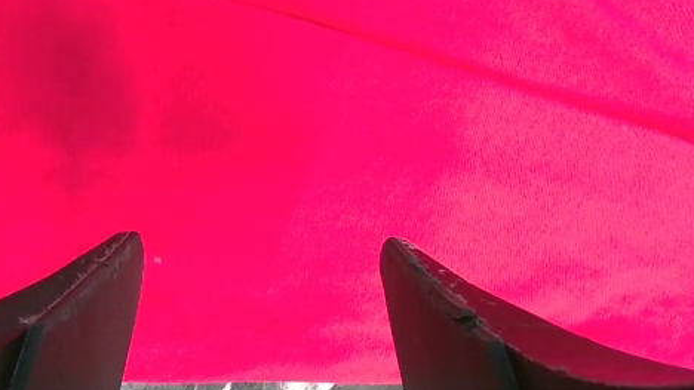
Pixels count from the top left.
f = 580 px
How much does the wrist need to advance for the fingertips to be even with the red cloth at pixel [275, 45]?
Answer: 6 cm
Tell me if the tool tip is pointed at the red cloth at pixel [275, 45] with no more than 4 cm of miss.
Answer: Yes
